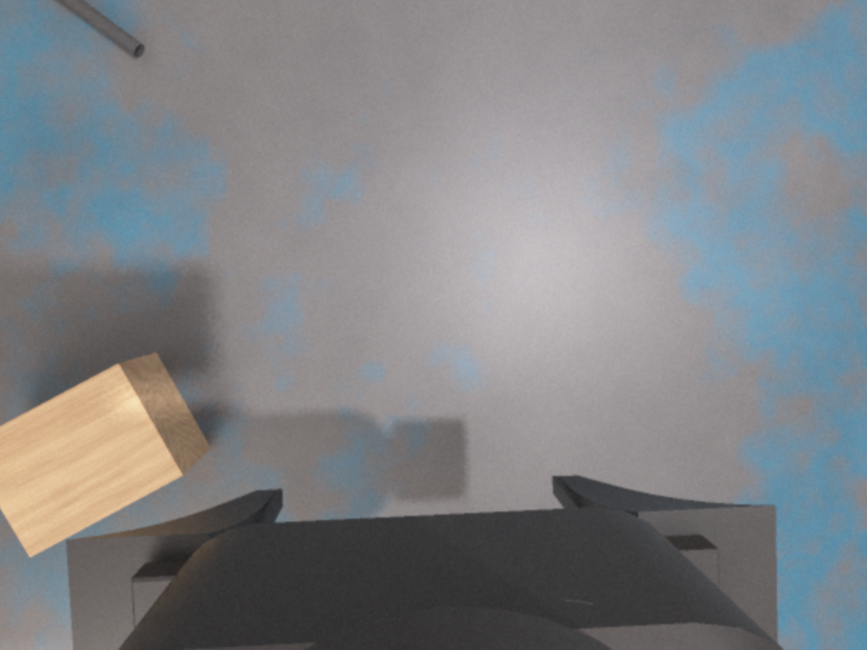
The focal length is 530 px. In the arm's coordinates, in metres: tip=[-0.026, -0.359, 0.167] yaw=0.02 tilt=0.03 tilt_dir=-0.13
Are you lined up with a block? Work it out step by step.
Block: pixel (89, 452)
Spot straight below the gripper: (407, 423)
Error right in the image ≈ -0.109 m
Error up in the image ≈ 0.004 m
Image right, in the arm's axes = (cos(yaw), sin(yaw)) = (cos(0.02), sin(0.02)) = (1.000, 0.020)
Image up, in the arm's axes = (-sin(yaw), cos(yaw)) = (-0.020, 1.000)
Move = error right × image right + error up × image up = -0.109 × (1.000, 0.020) + 0.004 × (-0.020, 1.000) = (-0.109, 0.002) m
Goal = tip + move = (-0.026, -0.359) + (-0.109, 0.002) = (-0.135, -0.357) m
Distance to move = √((-0.109)² + 0.002²) = 0.109 m
Lined up (within 0.02 m)? 0.109 ≥ 0.02, so no
